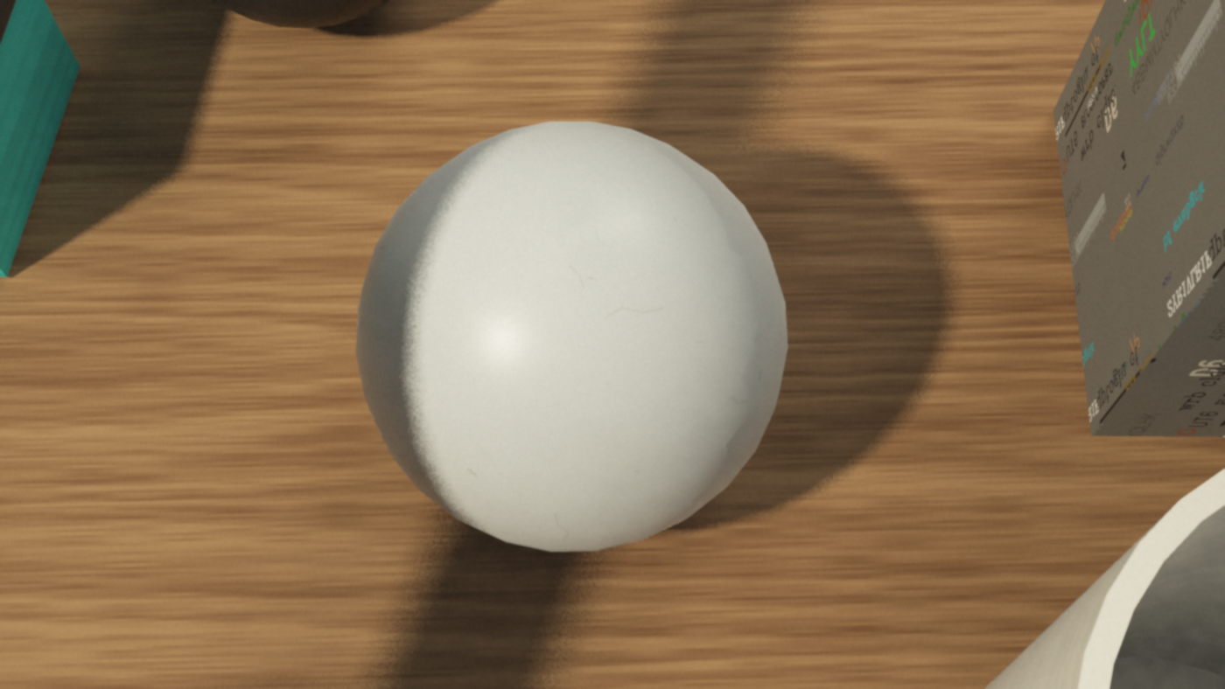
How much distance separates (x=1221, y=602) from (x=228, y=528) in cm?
15.8

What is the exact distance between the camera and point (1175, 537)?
0.554 ft

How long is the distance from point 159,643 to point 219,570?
1.5cm

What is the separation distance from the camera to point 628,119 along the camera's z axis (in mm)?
308

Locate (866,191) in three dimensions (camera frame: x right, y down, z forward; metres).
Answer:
(0.047, -0.028, 0.302)

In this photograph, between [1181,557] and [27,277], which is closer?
[1181,557]

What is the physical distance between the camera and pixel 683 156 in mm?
244

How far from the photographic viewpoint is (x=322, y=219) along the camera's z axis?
299 millimetres

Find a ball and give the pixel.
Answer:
[571, 336]

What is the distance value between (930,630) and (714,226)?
3.27 inches

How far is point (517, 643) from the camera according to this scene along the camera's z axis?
26.8 cm

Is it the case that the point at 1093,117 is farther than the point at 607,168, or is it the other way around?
the point at 1093,117

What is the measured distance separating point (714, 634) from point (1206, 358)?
0.089 meters

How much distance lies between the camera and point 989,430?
0.283 meters

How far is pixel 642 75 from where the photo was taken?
1.023 ft

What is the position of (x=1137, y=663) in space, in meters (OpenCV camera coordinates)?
(0.085, 0.052, 0.263)

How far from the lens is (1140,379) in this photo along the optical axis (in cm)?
25.8

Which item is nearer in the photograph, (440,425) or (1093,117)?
(440,425)
